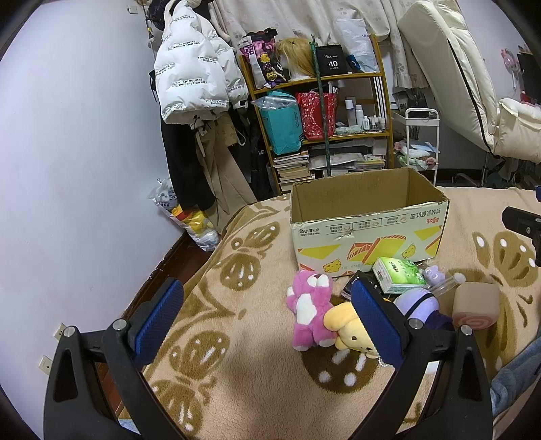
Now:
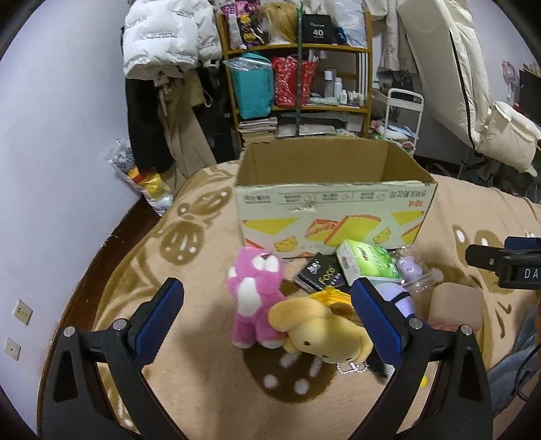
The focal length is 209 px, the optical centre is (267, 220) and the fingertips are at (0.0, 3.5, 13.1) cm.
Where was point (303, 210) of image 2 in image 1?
[344, 237]
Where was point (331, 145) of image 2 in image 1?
[360, 179]
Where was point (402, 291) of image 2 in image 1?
[427, 293]
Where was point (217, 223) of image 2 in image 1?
[270, 253]
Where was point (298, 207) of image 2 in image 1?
[340, 235]
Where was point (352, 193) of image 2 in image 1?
[380, 220]
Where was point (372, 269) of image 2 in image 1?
[402, 278]
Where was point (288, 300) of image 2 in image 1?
[337, 306]
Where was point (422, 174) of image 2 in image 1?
[437, 194]
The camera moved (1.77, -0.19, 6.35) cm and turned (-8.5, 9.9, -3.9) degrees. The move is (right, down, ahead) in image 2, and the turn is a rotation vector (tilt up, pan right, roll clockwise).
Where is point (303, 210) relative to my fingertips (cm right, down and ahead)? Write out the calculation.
Match in image 1: (344, 237)
Lens distortion: small
Corrected for the turn = (344, 237) rotated by (8.5, -9.9, 3.9) degrees = (305, 210)
Disparity in x = 305 - 303 = 2 px, too small to triangulate
Estimated depth: about 21.8 cm
Right of the camera = (x - centre x) * depth / focal length = (303 - 267) * 21.8 / 209 = 3.8 cm
Down from the camera = (y - centre y) * depth / focal length = (210 - 220) * 21.8 / 209 = -1.0 cm
From the fingertips = (right, down, depth) - fingertips = (3.8, -1.0, 21.8) - (0.0, 3.5, 13.1) = (3.8, -4.5, 8.7) cm
Between the fingers? no
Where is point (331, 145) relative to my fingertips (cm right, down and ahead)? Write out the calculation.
Match in image 1: (360, 179)
Lens distortion: small
Corrected for the turn = (360, 179) rotated by (8.5, -9.9, 3.9) degrees = (326, 154)
Disparity in y = 154 - 145 = 9 px, too small to triangulate
Estimated depth: about 30.9 cm
Right of the camera: about 10.3 cm
Down from the camera: about -12.0 cm
From the fingertips = (right, down, depth) - fingertips = (10.3, -12.0, 30.9) - (0.0, 3.5, 13.1) = (10.3, -15.5, 17.8) cm
Between the fingers? no
